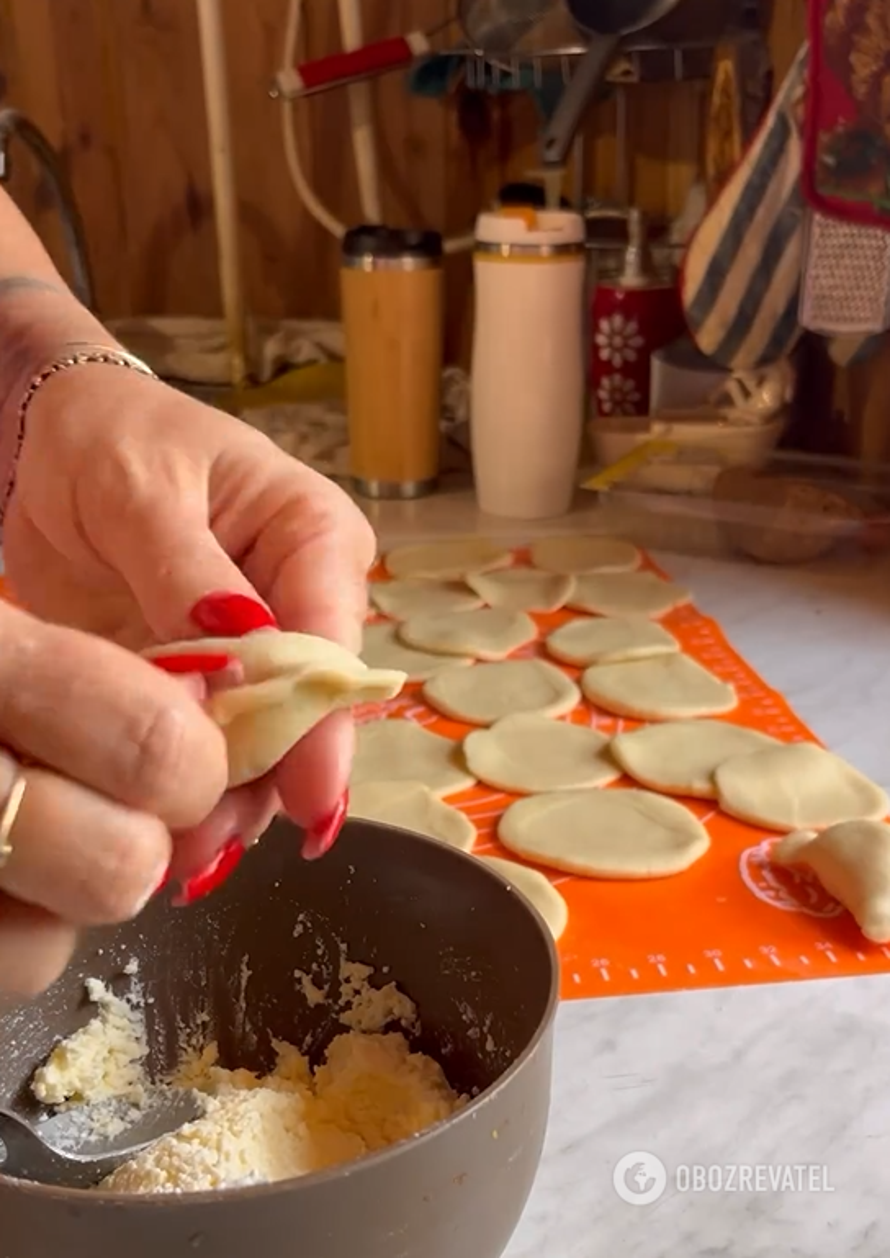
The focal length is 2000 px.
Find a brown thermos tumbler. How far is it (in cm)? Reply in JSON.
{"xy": [393, 359], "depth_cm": 132.3}
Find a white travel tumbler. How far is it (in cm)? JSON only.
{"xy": [529, 362], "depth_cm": 127.6}
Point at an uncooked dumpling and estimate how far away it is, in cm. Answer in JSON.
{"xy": [283, 692], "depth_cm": 64.1}
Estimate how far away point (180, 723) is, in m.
0.60
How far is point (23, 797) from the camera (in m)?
0.59
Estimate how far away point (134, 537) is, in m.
0.70
